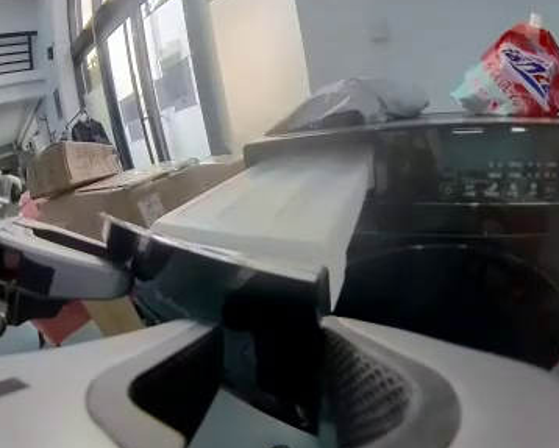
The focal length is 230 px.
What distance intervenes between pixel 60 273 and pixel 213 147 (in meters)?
1.922

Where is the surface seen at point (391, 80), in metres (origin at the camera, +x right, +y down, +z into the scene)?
(0.251, -0.313, 0.437)

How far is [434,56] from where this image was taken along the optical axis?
76.8 cm

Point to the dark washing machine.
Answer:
(497, 227)

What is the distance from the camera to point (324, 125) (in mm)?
439

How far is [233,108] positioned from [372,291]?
5.722 feet

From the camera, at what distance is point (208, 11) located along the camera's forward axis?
1.373 metres

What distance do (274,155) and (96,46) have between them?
3418mm

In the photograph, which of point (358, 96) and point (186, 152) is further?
point (186, 152)

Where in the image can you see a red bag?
(530, 71)

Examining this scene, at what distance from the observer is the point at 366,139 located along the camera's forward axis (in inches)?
10.63

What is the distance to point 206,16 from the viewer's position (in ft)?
4.589

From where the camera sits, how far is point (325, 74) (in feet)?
3.286

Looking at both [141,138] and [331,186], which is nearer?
[331,186]

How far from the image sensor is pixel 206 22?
1.420 meters

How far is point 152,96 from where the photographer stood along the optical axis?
1.926 metres

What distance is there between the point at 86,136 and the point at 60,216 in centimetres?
226.4

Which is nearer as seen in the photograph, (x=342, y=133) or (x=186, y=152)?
(x=342, y=133)

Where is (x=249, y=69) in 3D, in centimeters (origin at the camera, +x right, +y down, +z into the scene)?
(-21.5, -110.4, 146.4)
